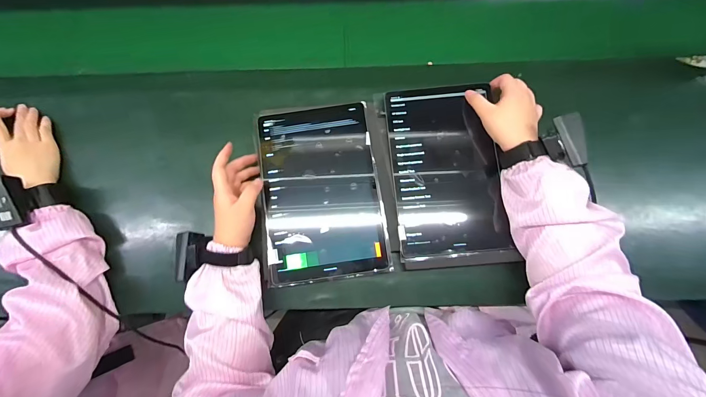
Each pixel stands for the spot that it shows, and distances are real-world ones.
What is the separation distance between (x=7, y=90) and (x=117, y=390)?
57.5 centimetres

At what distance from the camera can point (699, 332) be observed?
1.193m

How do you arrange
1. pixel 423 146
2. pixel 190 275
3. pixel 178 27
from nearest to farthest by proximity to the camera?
pixel 190 275
pixel 423 146
pixel 178 27

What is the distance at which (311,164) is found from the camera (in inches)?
18.16

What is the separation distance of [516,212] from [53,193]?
2.211 ft

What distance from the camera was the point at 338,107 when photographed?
484 millimetres

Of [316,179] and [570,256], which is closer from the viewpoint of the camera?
[570,256]

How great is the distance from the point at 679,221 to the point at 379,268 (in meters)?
0.480

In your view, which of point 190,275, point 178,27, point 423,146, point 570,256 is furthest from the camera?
point 178,27

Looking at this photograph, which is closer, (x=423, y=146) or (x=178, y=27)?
(x=423, y=146)

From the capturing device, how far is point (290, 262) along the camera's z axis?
1.440ft

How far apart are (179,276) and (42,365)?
18.0cm

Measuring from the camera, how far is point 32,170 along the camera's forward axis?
1.528 ft

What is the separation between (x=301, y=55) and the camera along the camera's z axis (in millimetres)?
743

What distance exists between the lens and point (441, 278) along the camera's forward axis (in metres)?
0.475

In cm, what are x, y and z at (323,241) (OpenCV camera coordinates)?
(-4.2, 6.2, 44.5)

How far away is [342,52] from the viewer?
0.755 meters

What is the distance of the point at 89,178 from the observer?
0.484 meters

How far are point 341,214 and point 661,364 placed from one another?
0.358m

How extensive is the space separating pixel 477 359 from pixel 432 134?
1.011 ft

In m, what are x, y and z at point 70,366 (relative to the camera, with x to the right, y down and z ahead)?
(-0.361, 0.215, 0.395)

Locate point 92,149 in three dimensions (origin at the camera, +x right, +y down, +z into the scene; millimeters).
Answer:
(-420, -78, 498)

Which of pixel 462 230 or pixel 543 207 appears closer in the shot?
pixel 543 207
